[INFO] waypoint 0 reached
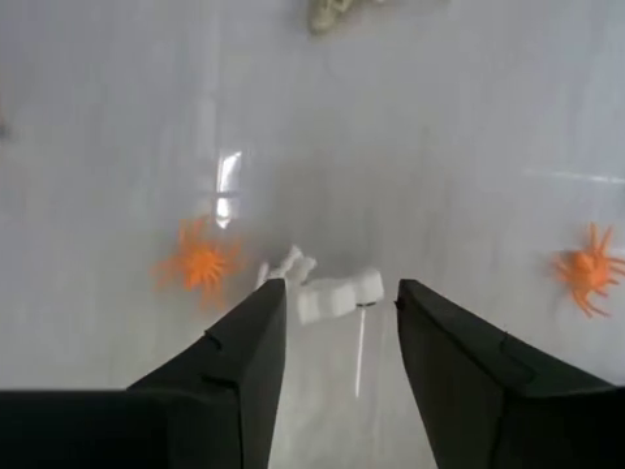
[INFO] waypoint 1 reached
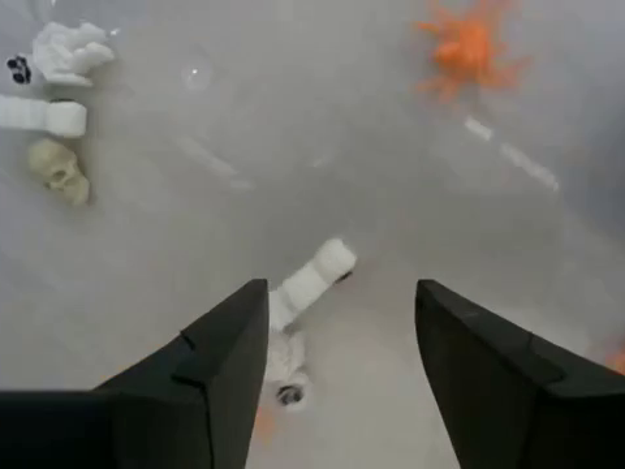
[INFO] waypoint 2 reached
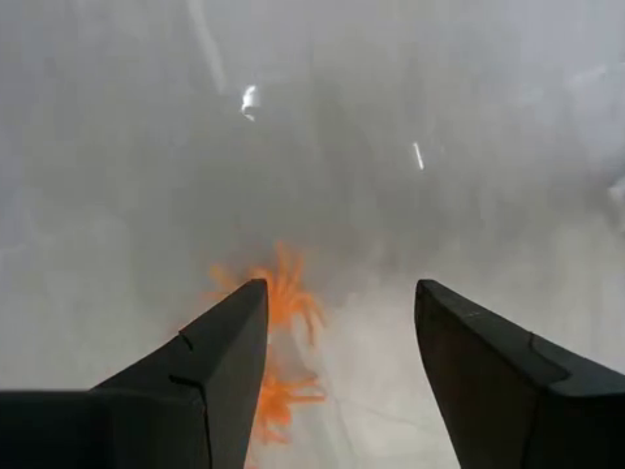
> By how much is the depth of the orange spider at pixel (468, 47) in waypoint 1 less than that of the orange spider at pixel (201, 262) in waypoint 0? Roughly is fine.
3 cm
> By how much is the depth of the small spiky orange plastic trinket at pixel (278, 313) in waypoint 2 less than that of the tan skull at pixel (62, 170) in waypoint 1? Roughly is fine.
2 cm
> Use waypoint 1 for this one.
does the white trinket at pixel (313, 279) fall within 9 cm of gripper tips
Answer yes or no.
Yes
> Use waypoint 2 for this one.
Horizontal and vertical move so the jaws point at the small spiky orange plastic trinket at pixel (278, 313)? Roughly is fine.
Left: 2 cm, then down: 1 cm
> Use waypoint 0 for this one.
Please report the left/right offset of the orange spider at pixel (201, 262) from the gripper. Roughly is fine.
Left: 5 cm
